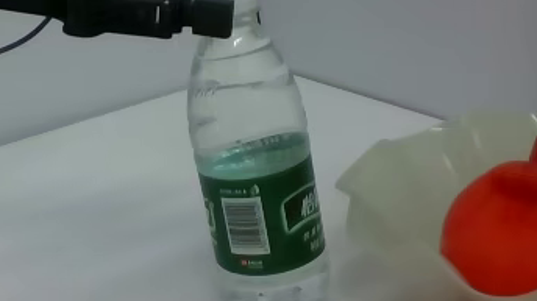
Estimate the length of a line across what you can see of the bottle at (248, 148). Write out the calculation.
Actual span ≈ 5.7 cm
Edge pixels: (196, 158), (308, 138)
Span in pixels = sqrt((308 - 196)^2 + (158 - 138)^2) = 114 px
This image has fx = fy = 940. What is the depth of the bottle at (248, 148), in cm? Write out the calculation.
Depth = focal length * actual span / span in pixels = 940 * 5.7 / 114 = 47.0 cm
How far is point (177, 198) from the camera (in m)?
0.691
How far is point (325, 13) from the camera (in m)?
0.858
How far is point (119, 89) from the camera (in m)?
0.939
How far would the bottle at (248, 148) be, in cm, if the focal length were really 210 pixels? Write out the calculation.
Depth = focal length * actual span / span in pixels = 210 * 5.7 / 114 = 10.5 cm
